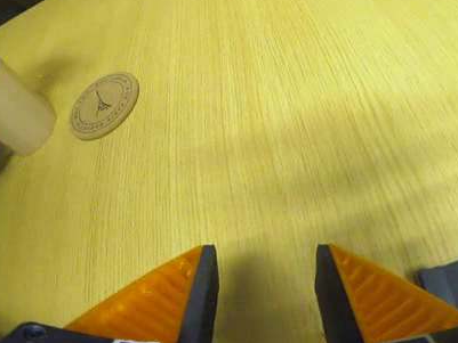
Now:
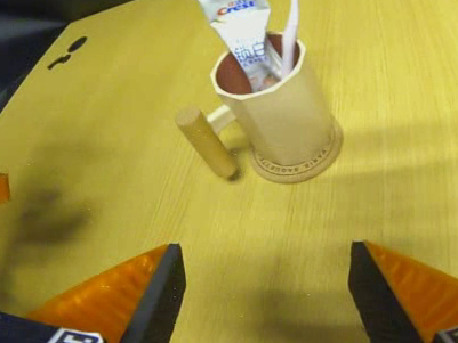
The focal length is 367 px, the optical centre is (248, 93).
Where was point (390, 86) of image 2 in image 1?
[183, 43]
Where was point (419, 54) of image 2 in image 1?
[212, 12]
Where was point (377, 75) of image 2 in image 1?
[174, 38]
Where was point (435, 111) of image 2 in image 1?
[220, 53]
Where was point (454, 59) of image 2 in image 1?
[241, 9]
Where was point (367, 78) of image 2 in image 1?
[166, 42]
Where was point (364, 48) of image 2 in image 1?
[167, 19]
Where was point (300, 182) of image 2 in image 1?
[110, 139]
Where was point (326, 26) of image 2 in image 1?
[139, 10]
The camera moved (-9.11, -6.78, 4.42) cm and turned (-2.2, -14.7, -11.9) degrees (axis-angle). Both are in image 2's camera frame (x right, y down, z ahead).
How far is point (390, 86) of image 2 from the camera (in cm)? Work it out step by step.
Same point in image 1: (183, 43)
Lens distortion: too large to triangulate
Depth by eye: about 33.2 cm
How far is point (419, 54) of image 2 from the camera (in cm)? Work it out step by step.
Same point in image 1: (212, 12)
Lens distortion: too large to triangulate
Depth by eye: about 34.5 cm
